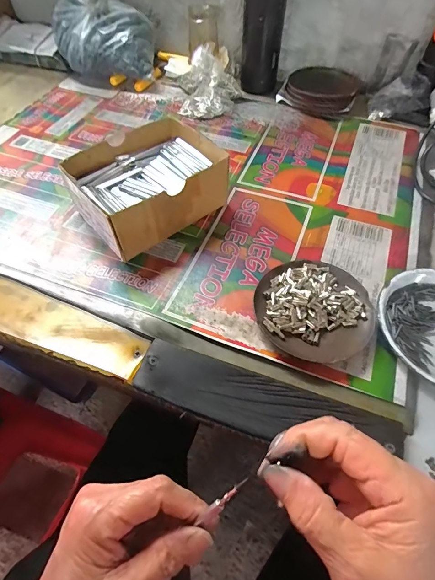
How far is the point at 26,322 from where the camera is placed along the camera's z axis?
34.2cm

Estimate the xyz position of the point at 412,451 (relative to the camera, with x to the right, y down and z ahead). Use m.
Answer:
(0.160, 0.133, 0.283)

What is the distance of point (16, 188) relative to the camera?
46.4cm

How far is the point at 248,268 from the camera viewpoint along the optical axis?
38.8 cm

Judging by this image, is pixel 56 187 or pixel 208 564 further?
pixel 208 564

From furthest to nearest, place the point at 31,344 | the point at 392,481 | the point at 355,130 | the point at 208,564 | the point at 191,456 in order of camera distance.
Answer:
the point at 191,456 → the point at 208,564 → the point at 355,130 → the point at 31,344 → the point at 392,481

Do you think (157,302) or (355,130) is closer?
(157,302)

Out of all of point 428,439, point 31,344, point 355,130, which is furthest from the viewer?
point 355,130

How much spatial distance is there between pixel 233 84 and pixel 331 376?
0.511m

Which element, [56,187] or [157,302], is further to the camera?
[56,187]

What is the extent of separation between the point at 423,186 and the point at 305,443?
0.434 m

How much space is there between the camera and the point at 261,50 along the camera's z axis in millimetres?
564

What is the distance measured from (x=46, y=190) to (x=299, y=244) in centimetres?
34.4

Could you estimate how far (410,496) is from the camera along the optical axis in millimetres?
157

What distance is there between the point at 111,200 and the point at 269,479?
13.19 inches

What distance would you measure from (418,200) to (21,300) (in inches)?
19.48

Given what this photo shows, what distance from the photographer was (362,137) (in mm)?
535

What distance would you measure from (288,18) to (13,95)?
476mm

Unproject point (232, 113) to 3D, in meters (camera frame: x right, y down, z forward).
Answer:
(0.024, -0.292, 0.570)

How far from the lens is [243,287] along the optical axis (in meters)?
0.373

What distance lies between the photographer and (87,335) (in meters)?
0.337

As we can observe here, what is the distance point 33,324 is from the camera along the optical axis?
342 millimetres

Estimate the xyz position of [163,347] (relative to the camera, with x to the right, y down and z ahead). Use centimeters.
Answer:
(-5.0, 5.4, 32.2)
